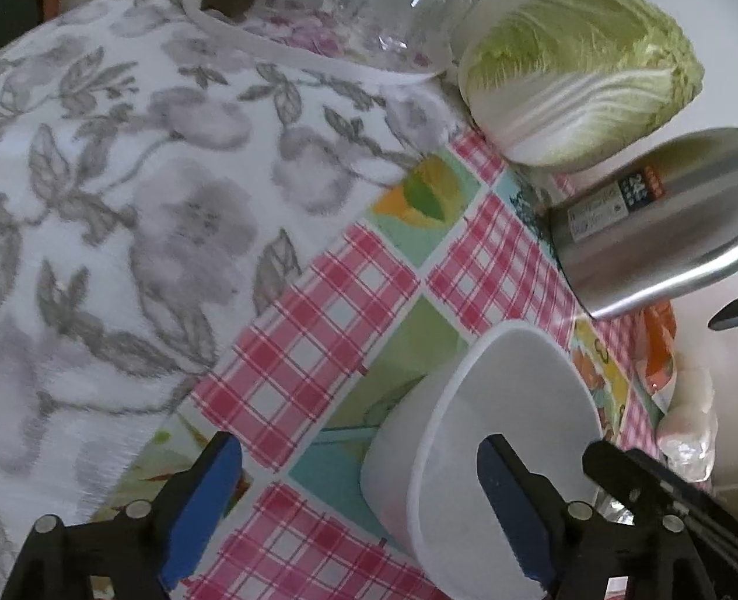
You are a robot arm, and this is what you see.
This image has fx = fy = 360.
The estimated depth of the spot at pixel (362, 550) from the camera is 13.2cm.
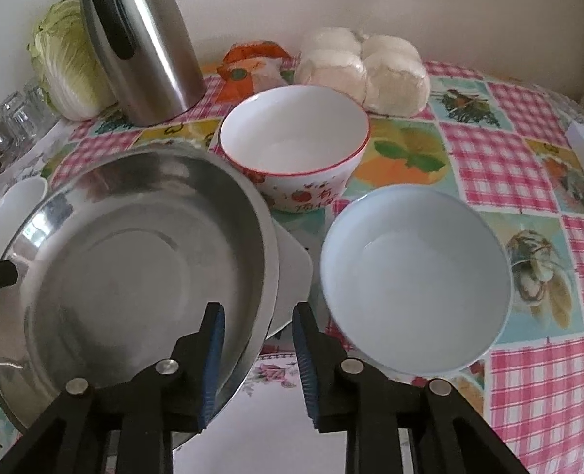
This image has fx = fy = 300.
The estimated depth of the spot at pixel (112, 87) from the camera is 30.4cm.
